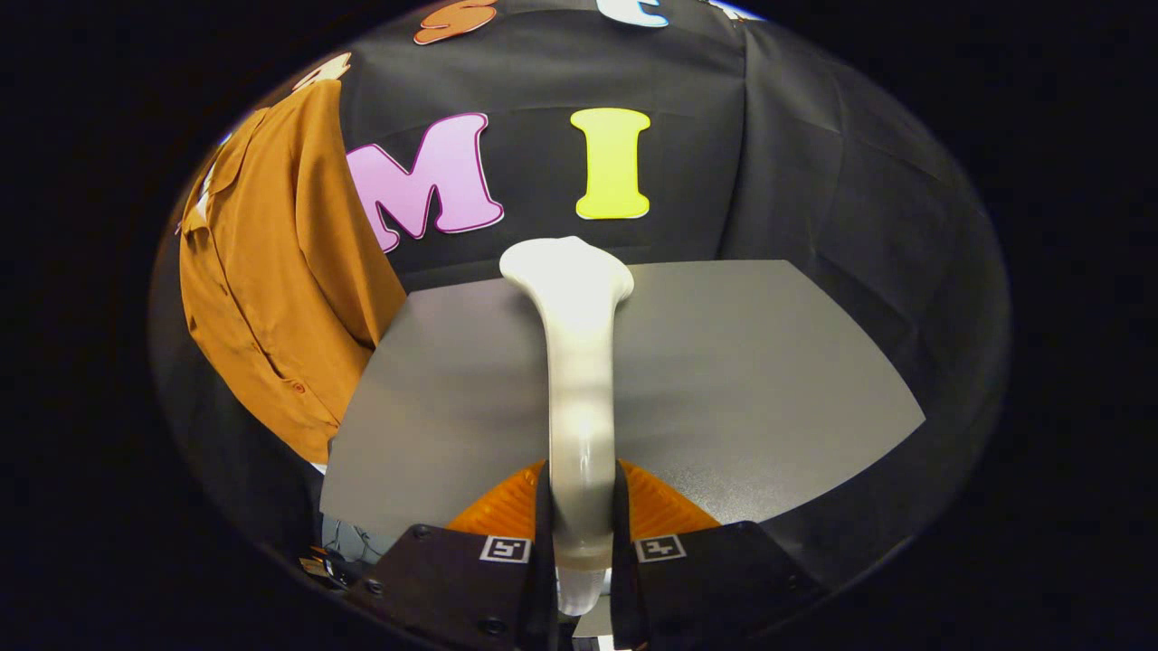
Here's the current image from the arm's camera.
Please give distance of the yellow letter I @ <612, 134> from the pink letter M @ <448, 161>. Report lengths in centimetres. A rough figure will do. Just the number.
33
